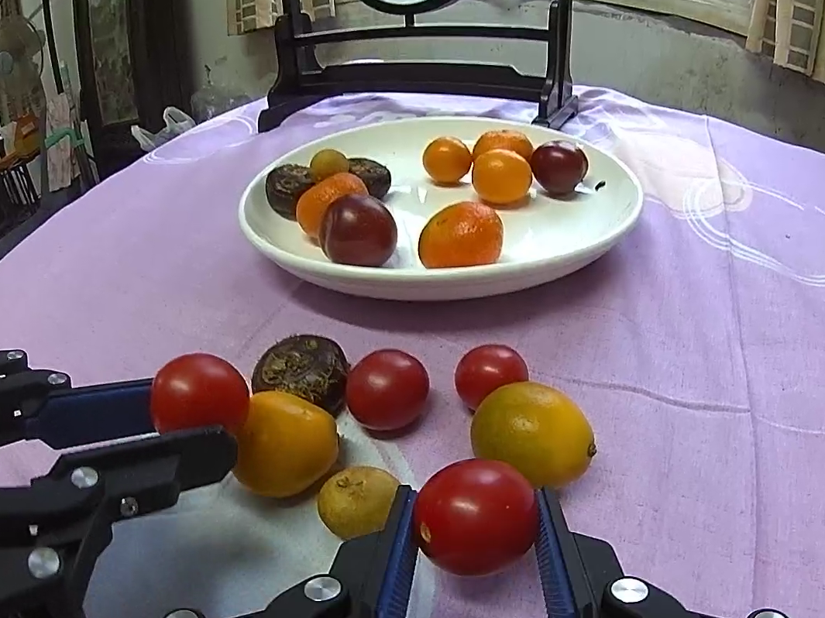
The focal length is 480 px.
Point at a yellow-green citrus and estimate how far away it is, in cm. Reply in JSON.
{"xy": [533, 431], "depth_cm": 14.9}
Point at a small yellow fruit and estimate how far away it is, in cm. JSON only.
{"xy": [357, 501], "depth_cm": 13.9}
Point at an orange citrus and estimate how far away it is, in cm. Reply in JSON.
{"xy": [286, 442], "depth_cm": 14.8}
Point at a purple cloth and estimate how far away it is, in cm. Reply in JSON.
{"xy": [823, 434], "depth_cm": 17.5}
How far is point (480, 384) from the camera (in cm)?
17.8
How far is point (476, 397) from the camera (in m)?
0.180
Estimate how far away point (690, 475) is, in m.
0.169
